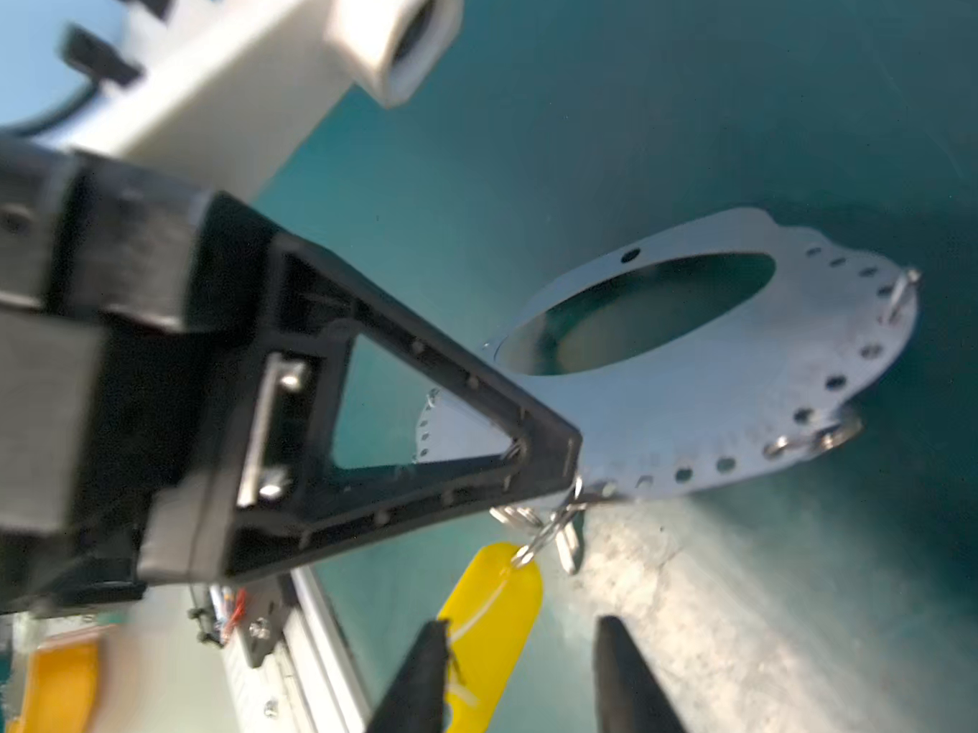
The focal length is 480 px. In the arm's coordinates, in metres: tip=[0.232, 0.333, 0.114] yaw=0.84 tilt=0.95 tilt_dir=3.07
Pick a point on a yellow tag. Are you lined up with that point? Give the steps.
Yellow tag: pixel (490, 609)
Going straight down, the gripper lands at: (699, 569)
Gap right in the image: about -0.026 m
Gap up in the image: about -0.001 m
Image right, in the arm's axes = (cos(yaw), sin(yaw)) = (cos(0.84), sin(0.84)) = (0.667, 0.745)
Image up, in the arm's axes = (-sin(yaw), cos(yaw)) = (-0.745, 0.667)
Move = gap right * image right + gap up * image up = -0.026 * (0.667, 0.745) + (-0.001) * (-0.745, 0.667) = (-0.017, -0.020) m
Target = tip + move = (0.232, 0.333) + (-0.017, -0.020) = (0.215, 0.313) m
Length of the move = sqrt((-0.017)^2 + (-0.020)^2) = 0.026 m
Lined up (within 0.02 m)? 0.026 >= 0.02, so no
